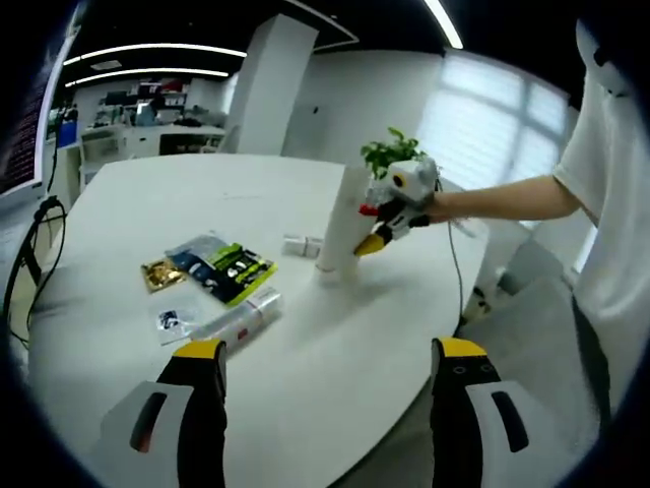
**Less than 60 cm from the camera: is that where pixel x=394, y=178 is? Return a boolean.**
True

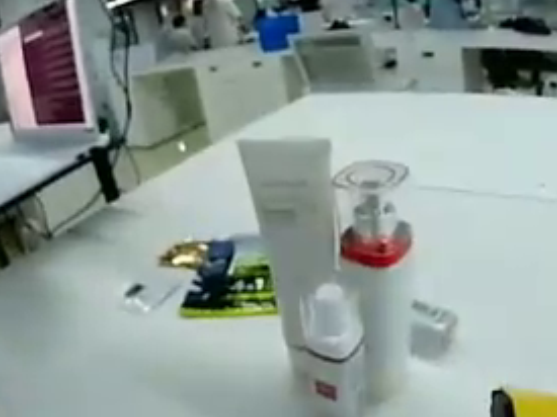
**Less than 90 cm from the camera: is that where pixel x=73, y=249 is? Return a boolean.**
True

